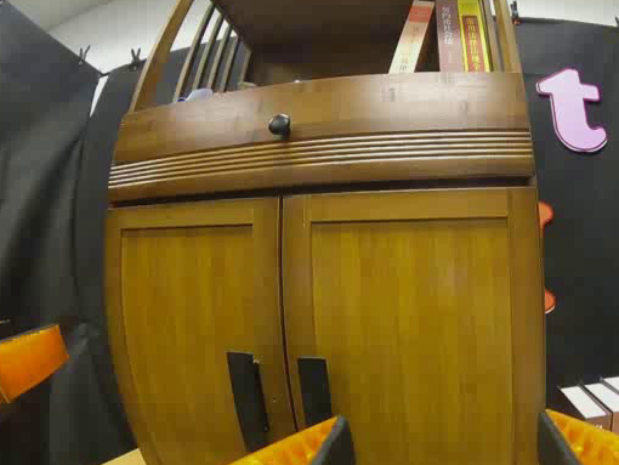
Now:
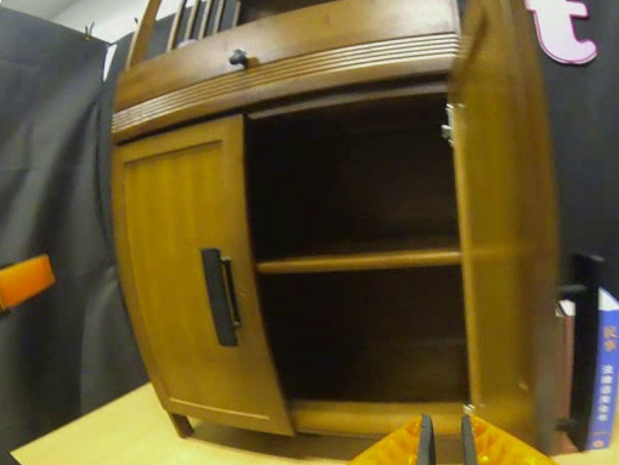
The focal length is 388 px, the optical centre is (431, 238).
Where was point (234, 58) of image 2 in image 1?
[274, 127]
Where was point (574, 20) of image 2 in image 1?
[587, 104]
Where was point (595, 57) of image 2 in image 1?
[605, 145]
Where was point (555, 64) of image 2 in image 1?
[568, 153]
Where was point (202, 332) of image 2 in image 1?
[215, 429]
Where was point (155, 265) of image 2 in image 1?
[157, 354]
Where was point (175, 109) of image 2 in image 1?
[192, 176]
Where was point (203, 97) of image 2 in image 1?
[228, 167]
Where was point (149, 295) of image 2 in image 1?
[147, 385]
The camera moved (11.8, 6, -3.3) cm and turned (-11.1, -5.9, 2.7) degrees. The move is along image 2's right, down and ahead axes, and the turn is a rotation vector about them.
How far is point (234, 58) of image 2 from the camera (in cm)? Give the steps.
Same point in image 1: (274, 127)
Lens distortion: too large to triangulate
Estimated depth ≈ 42.5 cm
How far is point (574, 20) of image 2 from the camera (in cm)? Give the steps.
Same point in image 1: (587, 104)
Lens distortion: too large to triangulate
Estimated depth ≈ 86.4 cm
